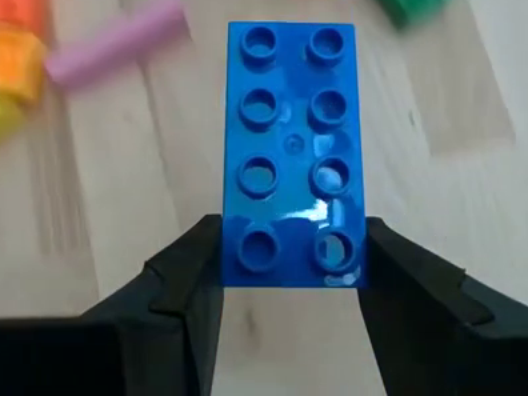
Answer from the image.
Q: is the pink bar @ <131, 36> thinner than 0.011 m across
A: Nope
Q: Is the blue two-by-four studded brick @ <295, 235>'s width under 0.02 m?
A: Nope
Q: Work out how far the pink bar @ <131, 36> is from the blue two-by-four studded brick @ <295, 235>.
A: 0.167 m
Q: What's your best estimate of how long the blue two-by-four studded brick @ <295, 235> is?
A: 0.063 m
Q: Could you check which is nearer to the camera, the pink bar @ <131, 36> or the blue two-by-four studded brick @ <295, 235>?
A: The blue two-by-four studded brick
